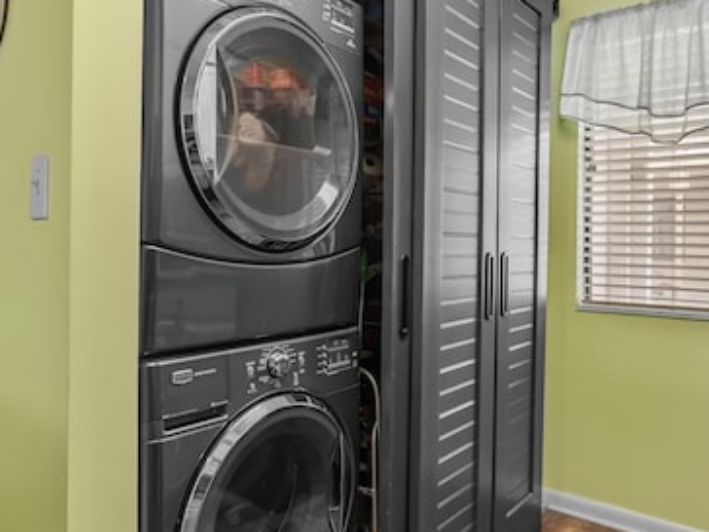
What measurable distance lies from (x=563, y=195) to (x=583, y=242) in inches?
9.0

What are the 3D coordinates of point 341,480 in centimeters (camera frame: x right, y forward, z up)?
(-4, 166, -58)

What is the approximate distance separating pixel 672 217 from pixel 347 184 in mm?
1583

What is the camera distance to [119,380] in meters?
1.15

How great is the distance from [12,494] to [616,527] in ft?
7.89

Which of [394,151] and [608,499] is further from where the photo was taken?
[608,499]

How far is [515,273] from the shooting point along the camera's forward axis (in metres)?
2.29

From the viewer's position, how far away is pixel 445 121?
1.82m

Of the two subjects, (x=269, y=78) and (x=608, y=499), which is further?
(x=608, y=499)

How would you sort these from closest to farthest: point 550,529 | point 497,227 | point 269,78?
point 269,78 < point 497,227 < point 550,529

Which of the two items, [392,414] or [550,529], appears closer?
[392,414]

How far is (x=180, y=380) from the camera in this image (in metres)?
1.24

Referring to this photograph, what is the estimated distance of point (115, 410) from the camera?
1150 millimetres

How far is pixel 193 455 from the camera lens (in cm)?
127

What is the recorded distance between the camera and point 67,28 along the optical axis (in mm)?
1052

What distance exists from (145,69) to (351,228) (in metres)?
0.71

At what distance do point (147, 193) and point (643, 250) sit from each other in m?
2.15

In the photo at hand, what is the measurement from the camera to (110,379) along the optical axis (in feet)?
3.73

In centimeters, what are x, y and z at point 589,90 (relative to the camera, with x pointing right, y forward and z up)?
(101, 256, 76)

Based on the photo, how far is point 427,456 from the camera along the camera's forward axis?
1.81 metres

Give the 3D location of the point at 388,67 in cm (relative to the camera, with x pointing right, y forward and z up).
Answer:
(10, 167, 57)

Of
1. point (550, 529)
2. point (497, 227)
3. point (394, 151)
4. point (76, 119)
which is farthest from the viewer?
point (550, 529)

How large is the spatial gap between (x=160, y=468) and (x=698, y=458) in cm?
220
